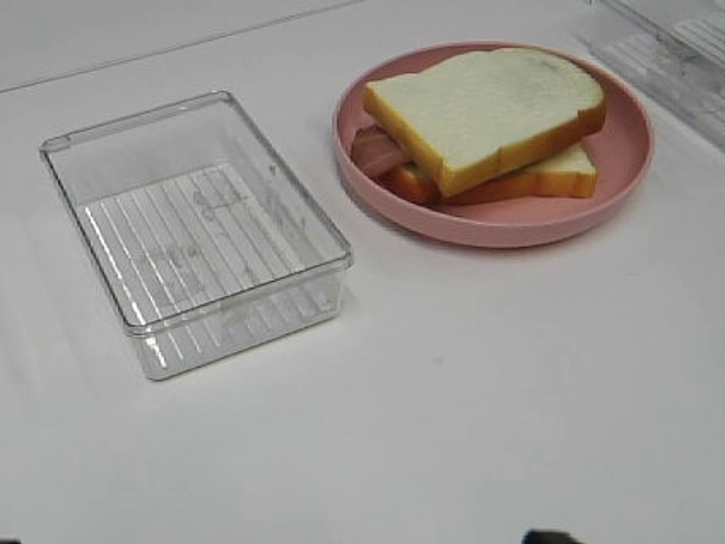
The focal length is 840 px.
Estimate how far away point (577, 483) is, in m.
0.42
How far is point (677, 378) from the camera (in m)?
0.46
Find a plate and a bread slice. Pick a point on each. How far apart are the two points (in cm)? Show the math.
Plate: pixel (529, 221), depth ≈ 54.0 cm
Bread slice: pixel (479, 115), depth ≈ 53.9 cm
Offset in the image plane ≈ 7.4 cm
Depth offset = 54.0 − 53.9 = 0.1 cm
Distance = √(offset in the image plane² + depth offset²) = √(7.4² + 0.1²) = 7.4 cm
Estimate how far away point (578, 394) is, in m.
0.46
